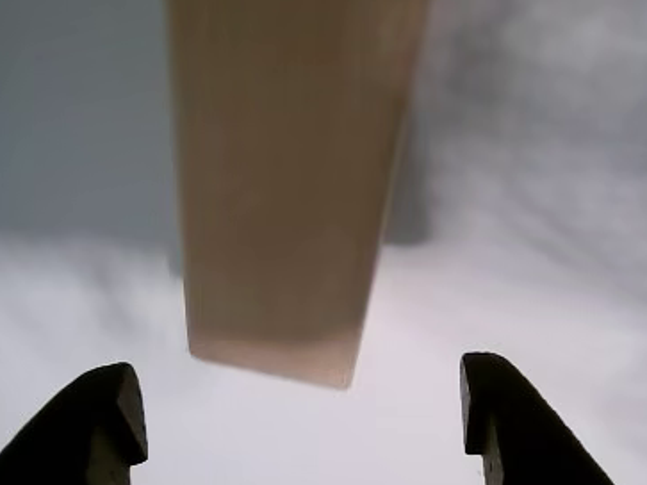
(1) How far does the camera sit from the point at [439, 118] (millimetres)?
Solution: roughly 138 millimetres
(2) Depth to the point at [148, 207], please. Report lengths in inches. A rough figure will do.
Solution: roughly 6 inches
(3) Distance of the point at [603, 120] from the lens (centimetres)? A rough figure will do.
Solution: roughly 13 centimetres
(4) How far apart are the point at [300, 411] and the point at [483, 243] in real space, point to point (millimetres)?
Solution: roughly 51 millimetres
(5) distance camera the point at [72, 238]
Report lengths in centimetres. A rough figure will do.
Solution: roughly 17 centimetres
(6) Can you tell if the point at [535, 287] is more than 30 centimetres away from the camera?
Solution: nope
